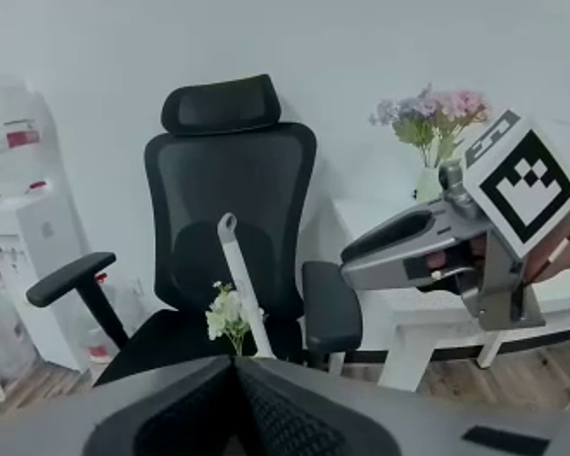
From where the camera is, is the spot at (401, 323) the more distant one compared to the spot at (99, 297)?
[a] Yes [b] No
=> b
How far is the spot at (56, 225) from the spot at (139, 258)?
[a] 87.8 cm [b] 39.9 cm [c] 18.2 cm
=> b
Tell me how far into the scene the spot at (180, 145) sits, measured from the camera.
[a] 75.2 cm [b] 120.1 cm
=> a
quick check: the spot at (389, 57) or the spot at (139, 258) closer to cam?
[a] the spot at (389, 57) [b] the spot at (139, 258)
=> a
